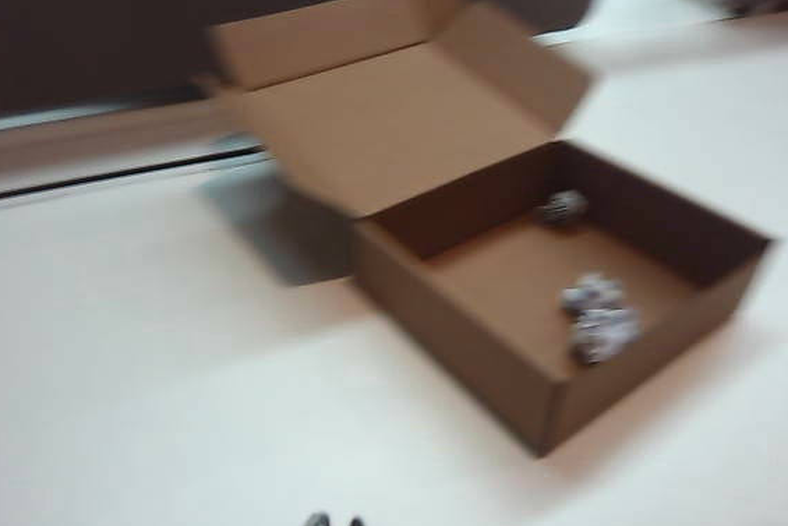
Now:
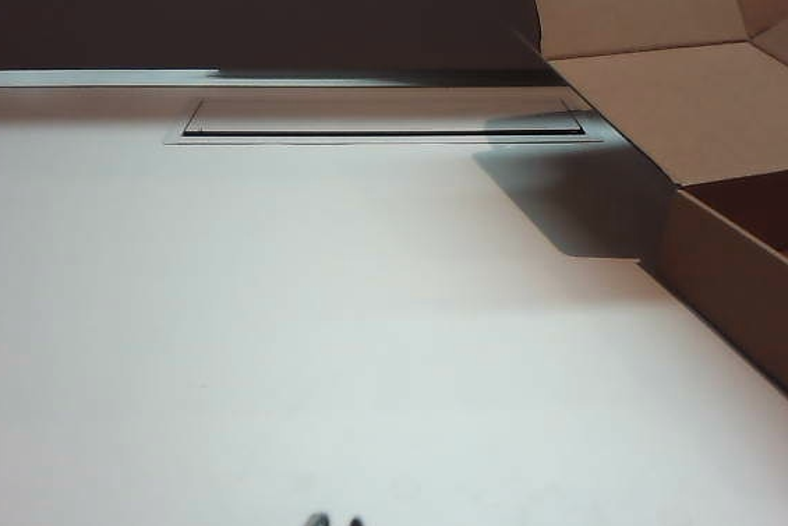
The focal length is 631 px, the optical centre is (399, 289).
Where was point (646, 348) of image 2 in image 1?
[354, 369]
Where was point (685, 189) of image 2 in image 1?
[361, 220]
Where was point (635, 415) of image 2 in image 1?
[343, 439]
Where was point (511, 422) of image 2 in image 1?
[238, 477]
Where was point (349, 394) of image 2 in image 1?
[82, 491]
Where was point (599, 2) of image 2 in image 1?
[282, 27]
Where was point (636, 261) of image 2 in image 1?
[349, 279]
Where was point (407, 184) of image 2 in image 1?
[131, 234]
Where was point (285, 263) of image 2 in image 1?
[3, 357]
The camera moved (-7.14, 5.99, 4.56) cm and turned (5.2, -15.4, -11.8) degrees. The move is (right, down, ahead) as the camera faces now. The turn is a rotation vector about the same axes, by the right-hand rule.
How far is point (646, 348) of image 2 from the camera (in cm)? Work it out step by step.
In image 1: (354, 369)
Lens distortion: small
Without the rotation = (354, 369) rotated by (-5.2, 15.4, 11.8) degrees = (503, 436)
Parallax in x = 503 - 646 = -143 px
Pixels from centre = 503 - 399 = 104 px
Depth = (focal length · move right - pixels from centre · move ahead) / parallax = (631 · (-7.14) - 104 · 4.56) / (-143) = (-4505.34 - 474.24) / (-143) = -4979.58 / (-143) = 34.8 cm
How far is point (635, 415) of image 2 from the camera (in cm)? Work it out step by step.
In image 1: (343, 439)
Lens distortion: small
Without the rotation = (343, 439) rotated by (-5.2, 15.4, 11.8) degrees = (477, 505)
Parallax in x = 477 - 635 = -158 px
Pixels from centre = 477 - 399 = 78 px
Depth = (focal length · move right - pixels from centre · move ahead) / parallax = (631 · (-7.14) - 78 · 4.56) / (-158) = (-4505.34 - 355.68) / (-158) = -4861.02 / (-158) = 30.8 cm
